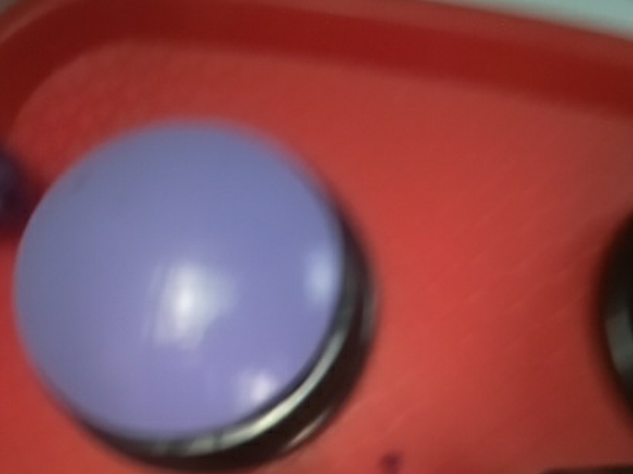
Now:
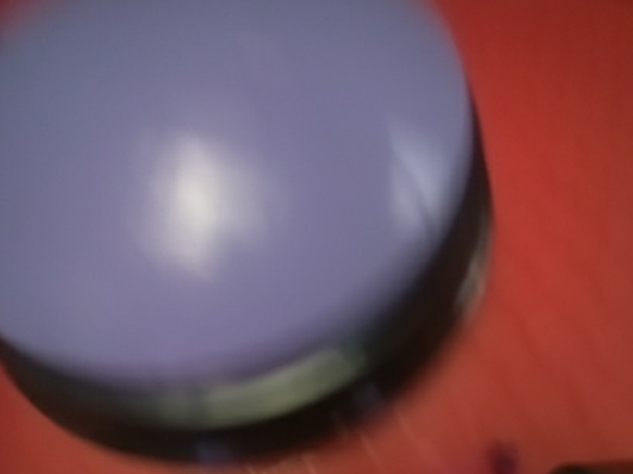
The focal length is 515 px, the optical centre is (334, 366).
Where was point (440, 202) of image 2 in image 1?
[337, 293]
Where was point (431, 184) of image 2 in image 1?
[330, 282]
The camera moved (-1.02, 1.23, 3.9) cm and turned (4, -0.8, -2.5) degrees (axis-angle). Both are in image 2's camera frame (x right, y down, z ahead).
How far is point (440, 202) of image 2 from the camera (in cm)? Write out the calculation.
Match in image 1: (337, 293)
Lens distortion: small
With the camera's turn undone = (337, 293) rotated by (-4, 0.8, 2.5) degrees = (347, 330)
Parallax in y = 330 − 202 = 128 px
Pixels from centre = 330 − 366 = -36 px
Depth = (focal length × move down − pixels from centre × move ahead) ÷ parallax = (515 × 1.23 − (-36) × 3.9) ÷ 128 = (633.45 − (-140.4)) ÷ 128 = 773.85 ÷ 128 = 6.0 cm
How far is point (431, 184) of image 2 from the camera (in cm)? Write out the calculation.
Match in image 1: (330, 282)
Lens distortion: small
With the camera's turn undone = (330, 282) rotated by (-4, 0.8, 2.5) degrees = (340, 319)
Parallax in y = 319 − 184 = 135 px
Pixels from centre = 319 − 366 = -47 px
Depth = (focal length × move down − pixels from centre × move ahead) ÷ parallax = (515 × 1.23 − (-47) × 3.9) ÷ 135 = (633.45 − (-183.3)) ÷ 135 = 816.75 ÷ 135 = 6.0 cm
